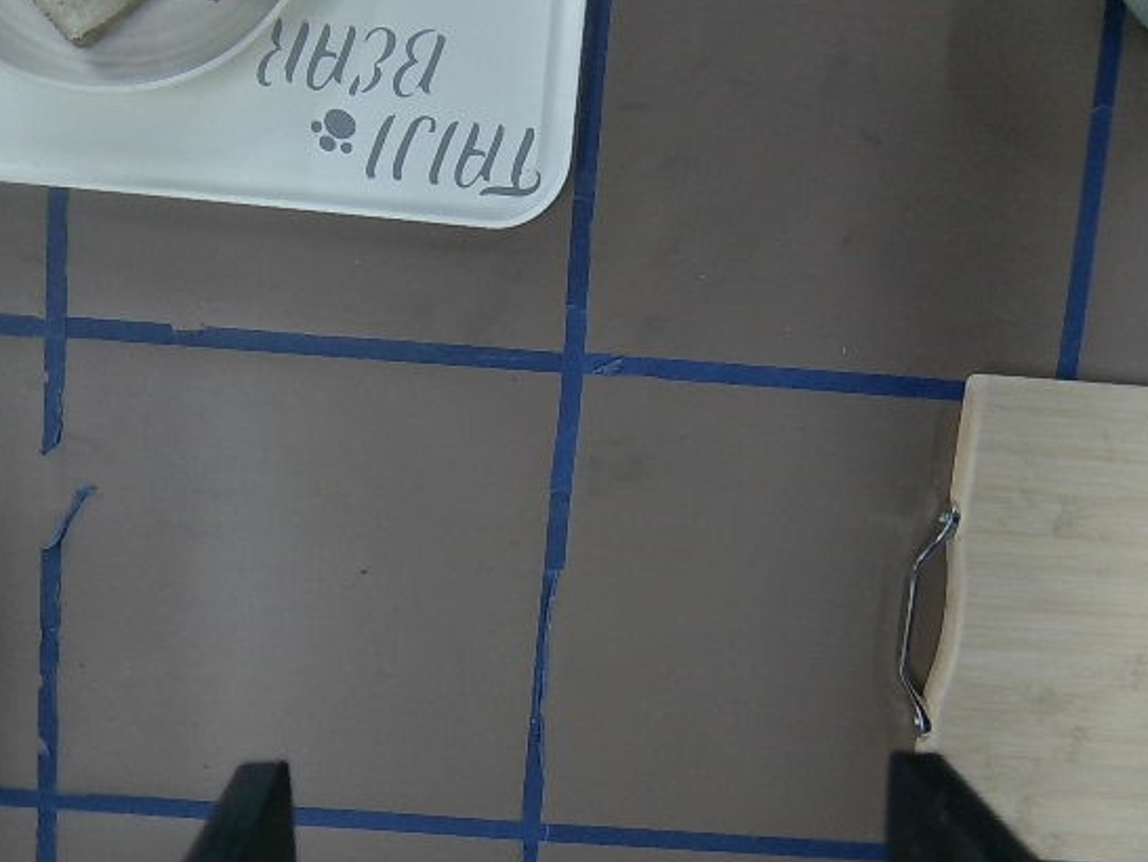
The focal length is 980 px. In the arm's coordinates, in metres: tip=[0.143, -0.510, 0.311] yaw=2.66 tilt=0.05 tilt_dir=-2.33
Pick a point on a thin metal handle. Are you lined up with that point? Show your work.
Thin metal handle: at (949, 520)
Going straight down, the gripper lands at: (530, 502)
Gap right in the picture: about 0.199 m
Gap up in the picture: about -0.012 m
Picture right, in the arm's axes = (cos(yaw), sin(yaw)) = (cos(2.66), sin(2.66)) = (-0.886, 0.463)
Picture up, in the arm's axes = (-sin(yaw), cos(yaw)) = (-0.463, -0.886)
Move = gap right * picture right + gap up * picture up = 0.199 * (-0.886, 0.463) + (-0.012) * (-0.463, -0.886) = (-0.171, 0.103) m
New position = tip + move = (0.143, -0.510) + (-0.171, 0.103) = (-0.028, -0.407) m
Length of the move = sqrt((-0.171)^2 + 0.103^2) = 0.200 m
Lined up (within 0.02 m)? 0.200 >= 0.02, so no
